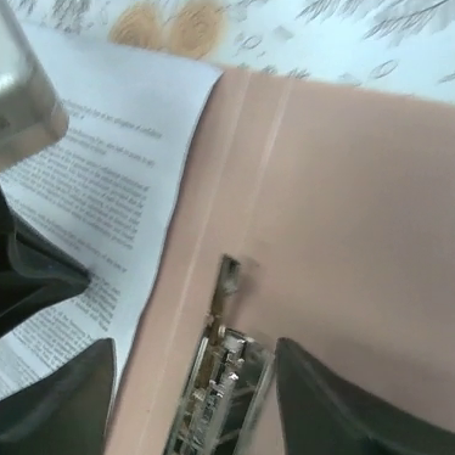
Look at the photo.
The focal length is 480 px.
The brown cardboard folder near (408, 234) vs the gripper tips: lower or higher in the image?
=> higher
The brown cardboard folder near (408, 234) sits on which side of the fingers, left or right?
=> right
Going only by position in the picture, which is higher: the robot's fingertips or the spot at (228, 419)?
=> the robot's fingertips
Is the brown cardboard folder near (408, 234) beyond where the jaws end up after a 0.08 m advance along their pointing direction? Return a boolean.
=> false
